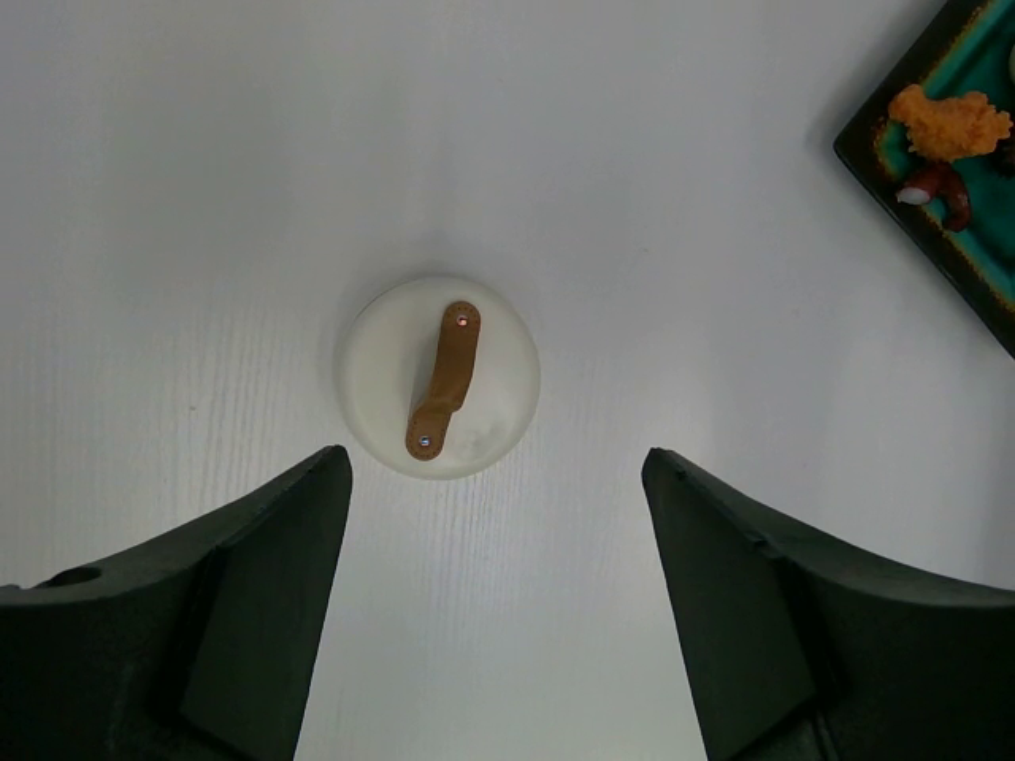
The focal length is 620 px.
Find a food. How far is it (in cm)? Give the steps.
Pixel: (949, 130)
Edge pixels: (944, 160), (952, 99)
Apparent size = sqrt((952 - 944)^2 + (160 - 99)^2) = 62 px
Actual size ≈ 3.2 cm
Distance = focal length * actual size / apparent size = 620 * 3.2 / 62 = 32.0 cm
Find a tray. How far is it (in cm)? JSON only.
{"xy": [960, 56], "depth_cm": 36.6}
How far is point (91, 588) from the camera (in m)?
0.07
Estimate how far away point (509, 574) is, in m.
0.36
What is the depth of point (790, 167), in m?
0.36
